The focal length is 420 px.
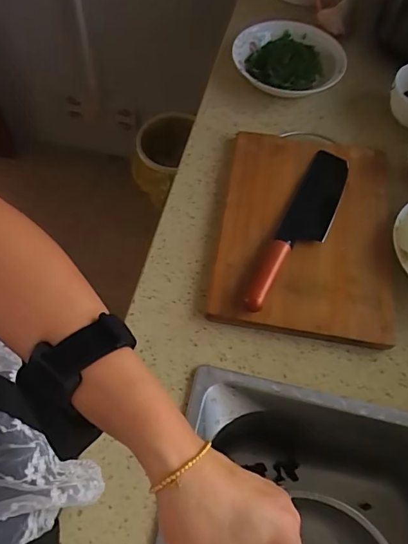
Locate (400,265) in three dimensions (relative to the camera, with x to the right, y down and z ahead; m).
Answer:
(0.265, -0.008, 0.579)

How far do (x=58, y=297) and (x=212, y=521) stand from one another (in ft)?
0.498

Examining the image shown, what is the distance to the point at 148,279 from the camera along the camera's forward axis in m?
0.570

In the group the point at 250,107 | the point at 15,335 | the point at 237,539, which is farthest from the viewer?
the point at 250,107

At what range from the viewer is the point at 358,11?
37.19 inches

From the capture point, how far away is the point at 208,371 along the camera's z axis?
503 mm

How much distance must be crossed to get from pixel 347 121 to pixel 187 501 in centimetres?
71.6

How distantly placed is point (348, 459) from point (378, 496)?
7.7 centimetres

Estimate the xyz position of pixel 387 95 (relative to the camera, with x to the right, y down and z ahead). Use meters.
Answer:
(0.328, -0.316, 0.783)

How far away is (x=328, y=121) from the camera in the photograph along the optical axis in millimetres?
774

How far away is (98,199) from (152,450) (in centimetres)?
144.0

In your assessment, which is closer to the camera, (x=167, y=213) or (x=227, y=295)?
(x=227, y=295)

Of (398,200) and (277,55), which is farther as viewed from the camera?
(277,55)

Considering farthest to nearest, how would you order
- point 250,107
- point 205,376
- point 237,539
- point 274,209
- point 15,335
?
1. point 250,107
2. point 274,209
3. point 205,376
4. point 15,335
5. point 237,539

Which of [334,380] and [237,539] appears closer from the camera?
[237,539]

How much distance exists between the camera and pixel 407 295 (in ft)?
1.874

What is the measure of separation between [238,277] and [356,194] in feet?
0.797

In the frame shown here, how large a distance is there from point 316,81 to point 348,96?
0.066 meters

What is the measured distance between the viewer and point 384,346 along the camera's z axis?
52.8 cm

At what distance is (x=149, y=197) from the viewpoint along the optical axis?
57.36 inches

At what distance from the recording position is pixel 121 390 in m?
0.240

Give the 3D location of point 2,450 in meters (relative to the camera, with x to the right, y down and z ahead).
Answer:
(-0.147, 0.130, 0.302)

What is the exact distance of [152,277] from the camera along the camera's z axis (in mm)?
575
